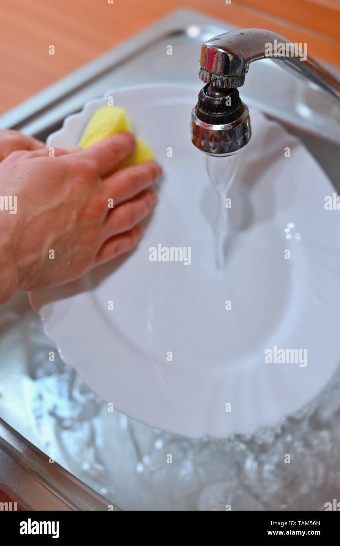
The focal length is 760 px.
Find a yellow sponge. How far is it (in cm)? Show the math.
Position in the image: (113, 127)
Edges: (91, 117), (153, 159)
Size in pixels = √((153 - 91)² + (159 - 117)²) = 75 px
Physical size ≈ 6.9 cm
Depth = focal length × physical size / size in pixels = 760 × 6.9 / 75 = 69.9 cm
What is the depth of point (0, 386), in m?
0.69
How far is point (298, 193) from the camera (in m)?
0.72
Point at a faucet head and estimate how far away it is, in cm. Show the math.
Position in the image: (220, 121)
Edges: (215, 86), (223, 155)
Size in pixels = √((223 - 215)² + (155 - 86)²) = 69 px
Physical size ≈ 4.9 cm
Depth = focal length × physical size / size in pixels = 760 × 4.9 / 69 = 54.0 cm
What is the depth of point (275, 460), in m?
0.67
